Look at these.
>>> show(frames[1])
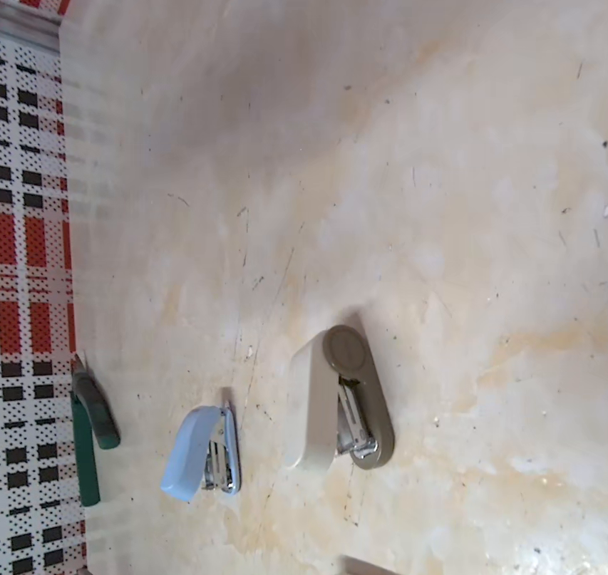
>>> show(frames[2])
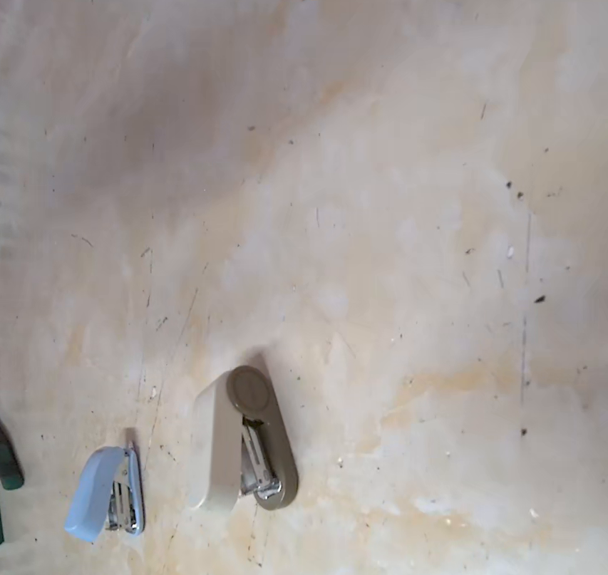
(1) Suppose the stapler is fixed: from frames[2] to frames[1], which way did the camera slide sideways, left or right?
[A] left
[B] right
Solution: [A] left
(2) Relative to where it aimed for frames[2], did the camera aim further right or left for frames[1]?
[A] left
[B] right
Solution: [A] left
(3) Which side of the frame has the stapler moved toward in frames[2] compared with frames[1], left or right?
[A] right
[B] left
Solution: [B] left
